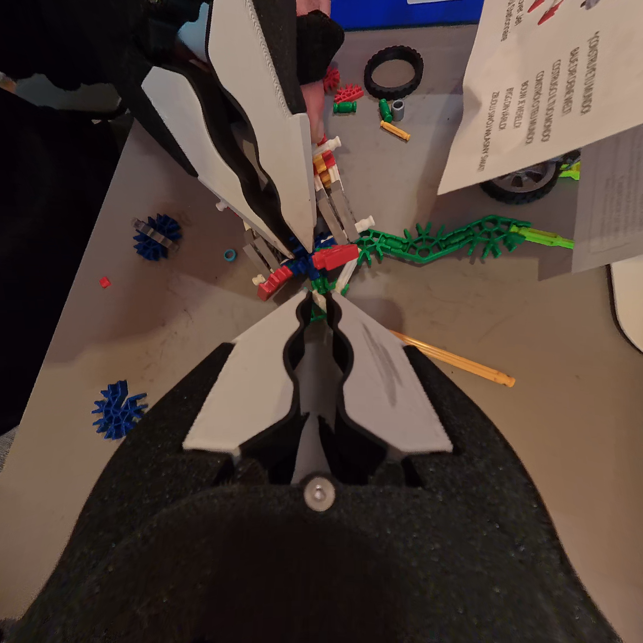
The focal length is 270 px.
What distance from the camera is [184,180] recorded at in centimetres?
22.6

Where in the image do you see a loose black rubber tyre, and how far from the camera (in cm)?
(393, 71), 21.2 cm

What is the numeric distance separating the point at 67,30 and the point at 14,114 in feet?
0.294

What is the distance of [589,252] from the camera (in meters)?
0.125

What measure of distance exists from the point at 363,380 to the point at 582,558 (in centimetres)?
15.3

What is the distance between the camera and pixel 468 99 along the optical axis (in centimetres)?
9.3

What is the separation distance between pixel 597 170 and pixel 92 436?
0.334 meters

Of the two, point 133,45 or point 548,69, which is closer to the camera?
point 548,69

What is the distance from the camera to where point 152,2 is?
0.331ft

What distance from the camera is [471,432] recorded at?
67 mm

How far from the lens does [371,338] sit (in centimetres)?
9.9

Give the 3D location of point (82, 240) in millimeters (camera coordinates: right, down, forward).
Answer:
(-230, -78, 259)

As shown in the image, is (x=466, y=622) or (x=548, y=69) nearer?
(x=466, y=622)

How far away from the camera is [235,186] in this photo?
135 millimetres

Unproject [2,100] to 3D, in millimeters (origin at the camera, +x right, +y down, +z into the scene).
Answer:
(-283, -197, 240)

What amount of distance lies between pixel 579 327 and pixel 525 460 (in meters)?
0.079

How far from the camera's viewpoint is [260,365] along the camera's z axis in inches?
3.39

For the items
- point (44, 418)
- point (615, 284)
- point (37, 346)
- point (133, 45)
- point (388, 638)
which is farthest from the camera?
point (37, 346)
